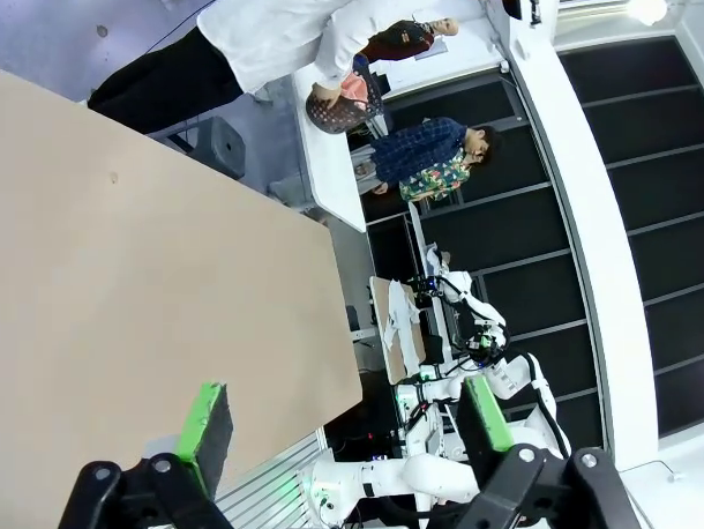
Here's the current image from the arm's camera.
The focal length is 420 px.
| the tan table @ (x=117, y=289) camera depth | 0.51 m |
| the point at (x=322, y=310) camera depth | 1.20 m |
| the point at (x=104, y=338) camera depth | 0.47 m |
